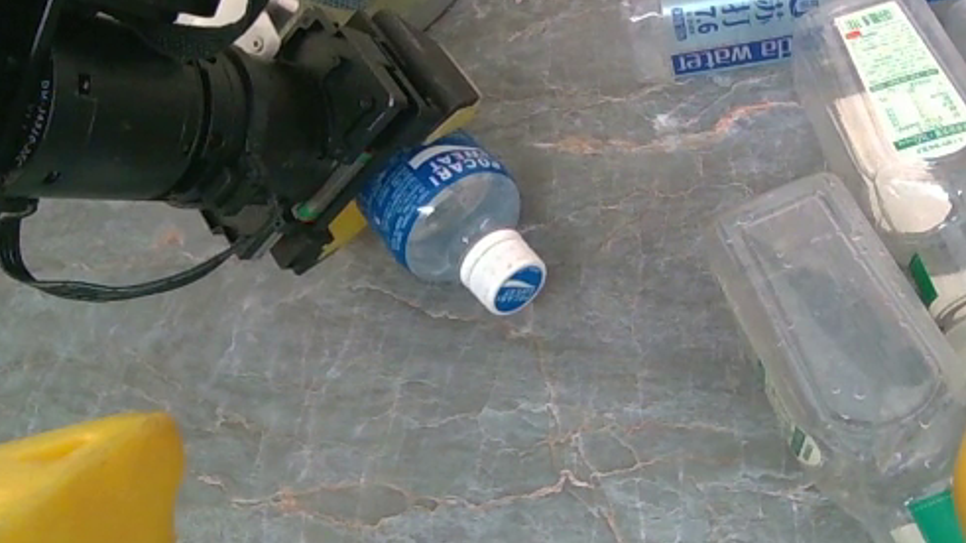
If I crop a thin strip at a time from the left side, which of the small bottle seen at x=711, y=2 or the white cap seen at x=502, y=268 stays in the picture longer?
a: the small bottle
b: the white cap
a
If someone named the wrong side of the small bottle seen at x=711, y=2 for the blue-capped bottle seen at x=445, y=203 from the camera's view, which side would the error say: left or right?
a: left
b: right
b
